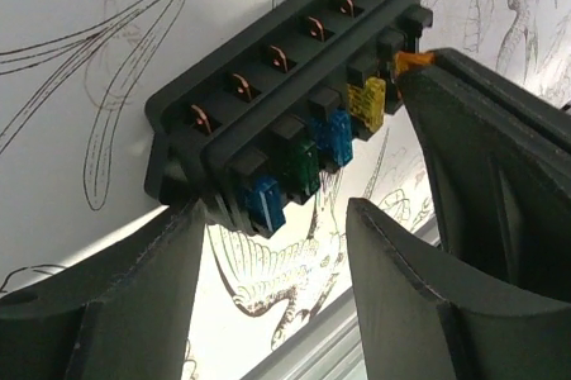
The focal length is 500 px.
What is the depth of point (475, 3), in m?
0.267
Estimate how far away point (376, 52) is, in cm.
15.7
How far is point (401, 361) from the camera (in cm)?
8.3
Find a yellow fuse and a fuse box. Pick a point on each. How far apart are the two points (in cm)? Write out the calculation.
Yellow fuse: pixel (367, 100), depth ~ 15.5 cm
Fuse box: pixel (266, 115), depth ~ 13.2 cm
Offset in the image plane ~ 3.2 cm
Depth offset = 15.5 - 13.2 = 2.3 cm
Total distance = sqrt(offset in the image plane**2 + depth offset**2) = sqrt(3.2**2 + 2.3**2) = 3.9 cm
